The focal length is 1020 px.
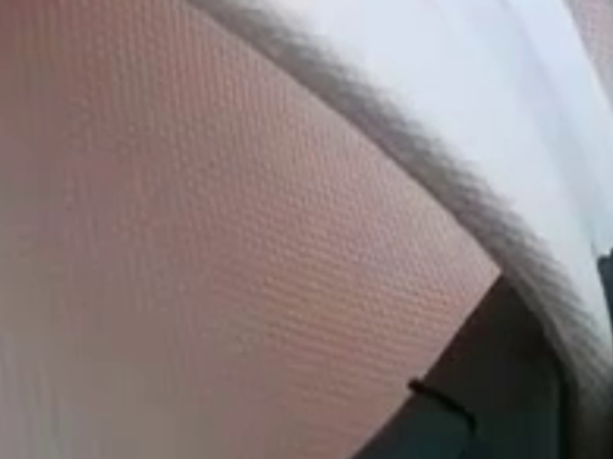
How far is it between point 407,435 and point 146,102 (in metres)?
0.088

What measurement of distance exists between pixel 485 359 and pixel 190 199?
0.259 ft

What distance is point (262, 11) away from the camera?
0.078 meters

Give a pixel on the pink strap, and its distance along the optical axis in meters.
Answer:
(89, 155), 0.147 meters

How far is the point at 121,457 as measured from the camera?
0.147 metres

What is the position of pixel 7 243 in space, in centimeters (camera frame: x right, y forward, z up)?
(-3.9, 14.6, -0.1)

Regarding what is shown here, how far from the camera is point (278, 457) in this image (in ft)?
0.486

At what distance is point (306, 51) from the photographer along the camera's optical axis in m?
0.079

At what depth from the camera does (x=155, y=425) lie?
14.8cm

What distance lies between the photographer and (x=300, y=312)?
0.494 ft

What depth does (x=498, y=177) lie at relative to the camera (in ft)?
0.272

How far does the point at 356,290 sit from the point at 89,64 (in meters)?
0.049

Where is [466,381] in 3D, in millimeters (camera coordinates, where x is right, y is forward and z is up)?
(12, 76, -11)

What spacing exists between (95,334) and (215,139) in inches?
1.24

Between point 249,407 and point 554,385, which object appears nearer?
point 554,385

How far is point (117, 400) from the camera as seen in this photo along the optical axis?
14.8cm

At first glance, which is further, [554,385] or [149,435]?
[149,435]
